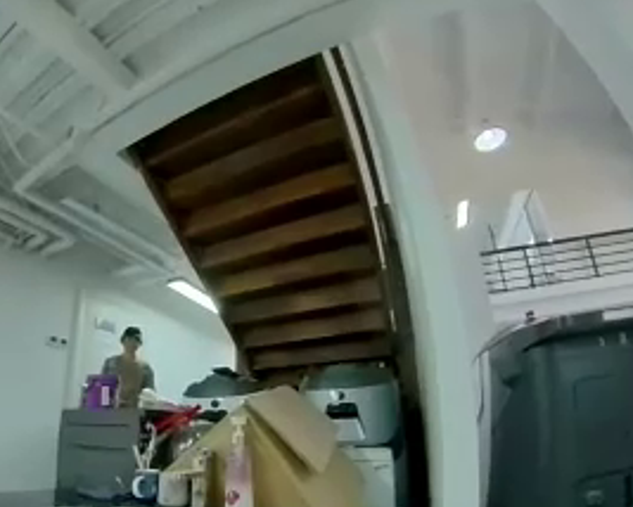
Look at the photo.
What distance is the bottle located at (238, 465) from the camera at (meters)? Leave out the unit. 0.76
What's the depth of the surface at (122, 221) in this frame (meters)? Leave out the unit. 2.69
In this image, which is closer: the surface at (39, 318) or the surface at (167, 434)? surface at (167, 434)
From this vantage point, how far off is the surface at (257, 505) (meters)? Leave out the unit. 0.75
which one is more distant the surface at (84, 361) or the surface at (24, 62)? surface at (84, 361)
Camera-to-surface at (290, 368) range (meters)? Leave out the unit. 2.88
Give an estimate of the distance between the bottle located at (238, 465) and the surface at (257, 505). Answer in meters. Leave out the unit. 0.13
